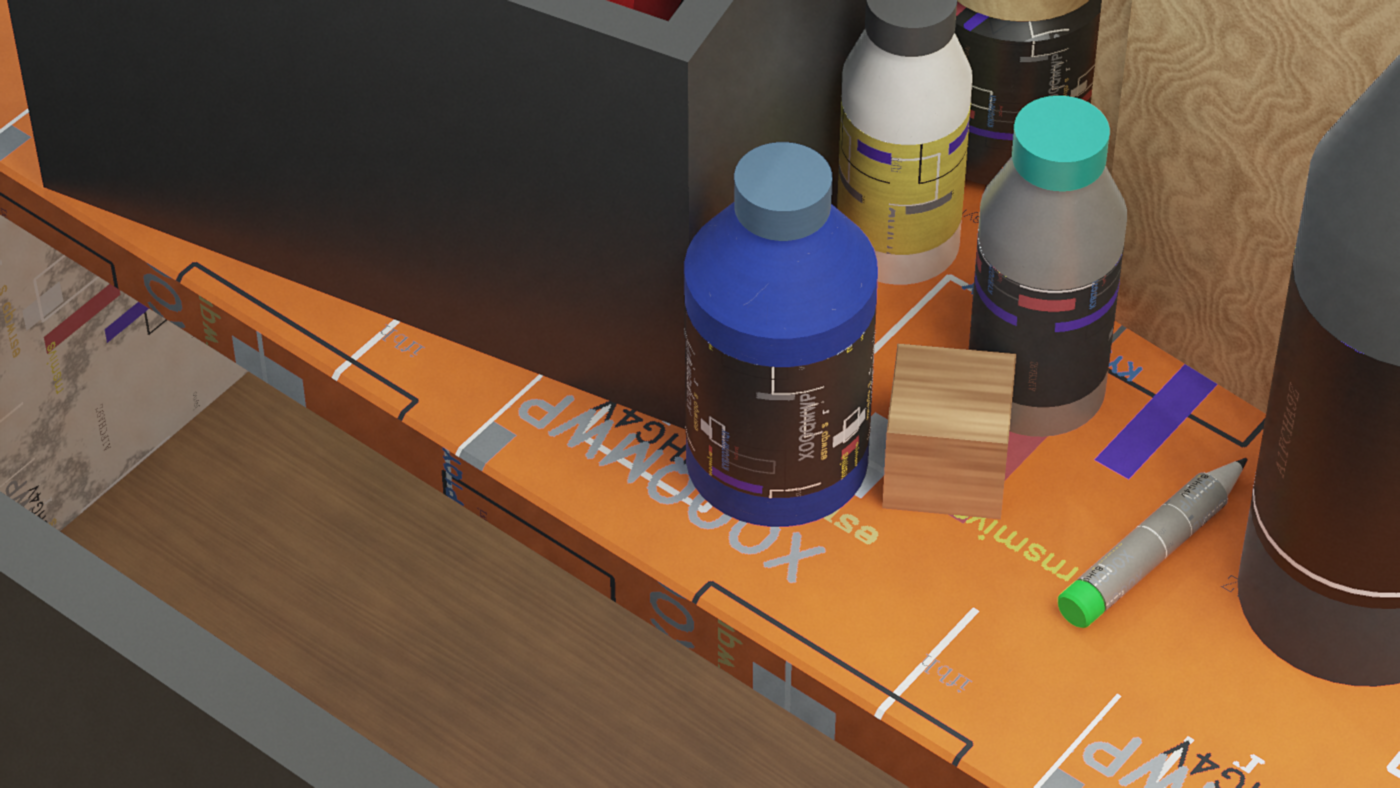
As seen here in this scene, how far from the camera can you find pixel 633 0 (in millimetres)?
1307

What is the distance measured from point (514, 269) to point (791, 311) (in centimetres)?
12.3

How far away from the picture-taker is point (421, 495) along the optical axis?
7.553ft

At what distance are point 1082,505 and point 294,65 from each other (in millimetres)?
297

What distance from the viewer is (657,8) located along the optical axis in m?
1.332

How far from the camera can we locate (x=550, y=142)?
1.148 m

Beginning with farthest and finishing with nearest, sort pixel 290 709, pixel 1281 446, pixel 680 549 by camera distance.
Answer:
pixel 680 549
pixel 1281 446
pixel 290 709

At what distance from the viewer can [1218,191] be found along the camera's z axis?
46.19 inches

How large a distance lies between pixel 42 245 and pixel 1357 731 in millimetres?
1168

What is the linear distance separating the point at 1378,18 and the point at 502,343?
32.6 cm

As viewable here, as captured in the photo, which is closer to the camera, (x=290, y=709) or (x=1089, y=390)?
(x=290, y=709)

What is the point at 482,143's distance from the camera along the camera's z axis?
1164 mm

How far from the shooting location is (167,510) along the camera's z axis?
2294 mm

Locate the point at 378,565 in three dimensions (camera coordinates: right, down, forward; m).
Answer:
(-0.201, 0.107, 2.264)

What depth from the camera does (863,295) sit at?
3.712 feet

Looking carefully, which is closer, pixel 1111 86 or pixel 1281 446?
pixel 1281 446

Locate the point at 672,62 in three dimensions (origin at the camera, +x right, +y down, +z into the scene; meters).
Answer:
(-0.008, -0.101, 1.095)
